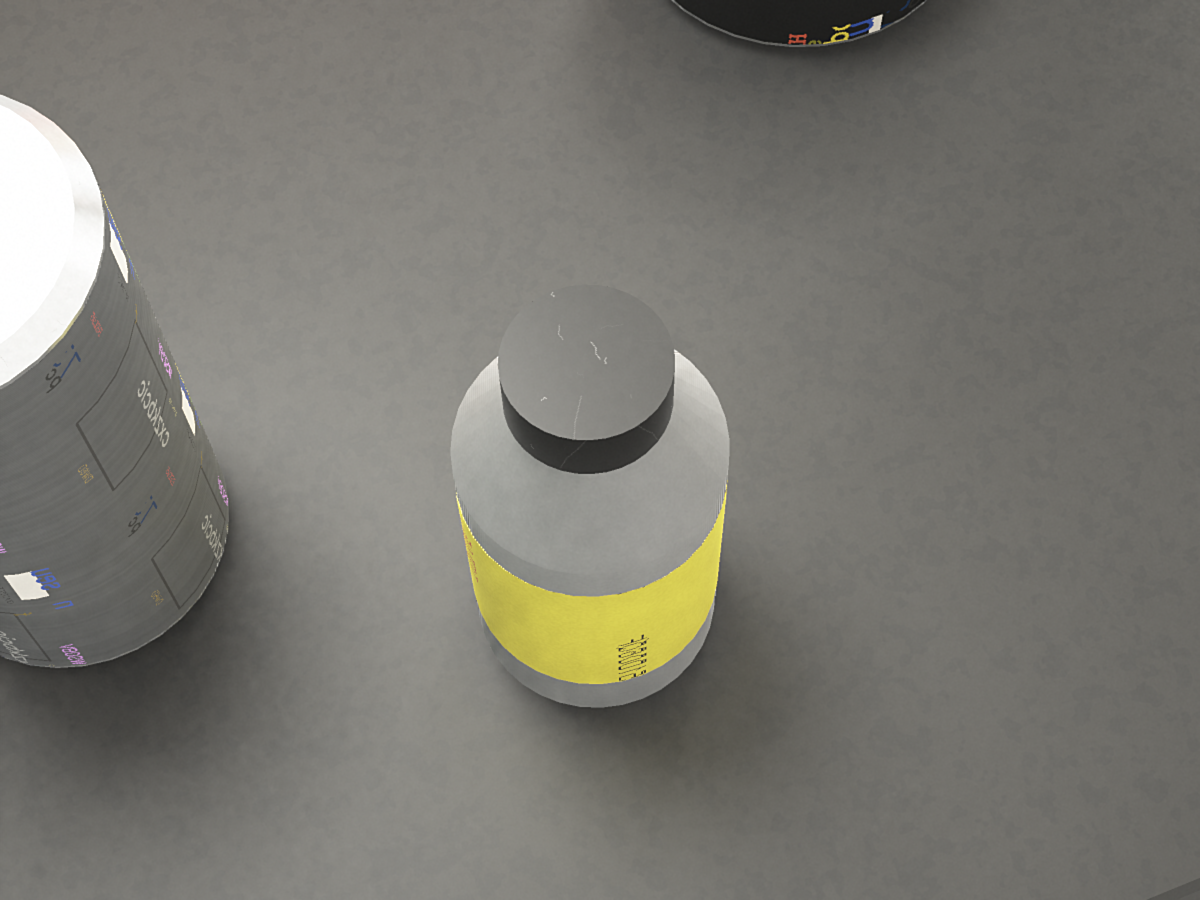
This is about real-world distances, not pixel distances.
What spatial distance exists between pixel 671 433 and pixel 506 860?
10.8 cm

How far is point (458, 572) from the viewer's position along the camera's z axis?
16.79 inches

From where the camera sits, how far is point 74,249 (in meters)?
0.322

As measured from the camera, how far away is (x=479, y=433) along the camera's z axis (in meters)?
0.349

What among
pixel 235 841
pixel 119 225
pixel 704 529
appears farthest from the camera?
pixel 119 225

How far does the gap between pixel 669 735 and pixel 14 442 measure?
0.498ft

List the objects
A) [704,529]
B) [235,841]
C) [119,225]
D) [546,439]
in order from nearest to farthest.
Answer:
[546,439] < [704,529] < [235,841] < [119,225]

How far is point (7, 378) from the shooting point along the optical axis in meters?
0.314

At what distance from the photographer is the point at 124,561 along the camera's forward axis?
383 millimetres

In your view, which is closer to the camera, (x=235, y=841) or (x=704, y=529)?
(x=704, y=529)

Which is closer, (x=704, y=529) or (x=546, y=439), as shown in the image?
(x=546, y=439)

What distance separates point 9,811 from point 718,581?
15.6cm

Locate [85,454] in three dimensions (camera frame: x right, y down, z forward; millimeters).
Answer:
(-91, 1, 346)

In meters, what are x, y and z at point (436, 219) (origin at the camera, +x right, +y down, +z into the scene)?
(-0.039, -0.055, 0.467)

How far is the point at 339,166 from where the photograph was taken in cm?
47.4

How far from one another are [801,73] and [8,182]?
0.222m

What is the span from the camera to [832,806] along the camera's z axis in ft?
1.320

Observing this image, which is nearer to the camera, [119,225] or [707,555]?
[707,555]

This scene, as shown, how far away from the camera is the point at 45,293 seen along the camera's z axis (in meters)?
0.317

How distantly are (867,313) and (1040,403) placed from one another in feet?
0.146

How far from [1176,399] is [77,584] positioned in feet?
0.799

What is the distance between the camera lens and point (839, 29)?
18.84 inches

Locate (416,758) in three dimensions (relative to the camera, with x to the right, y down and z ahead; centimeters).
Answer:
(-3.8, 6.4, 40.8)
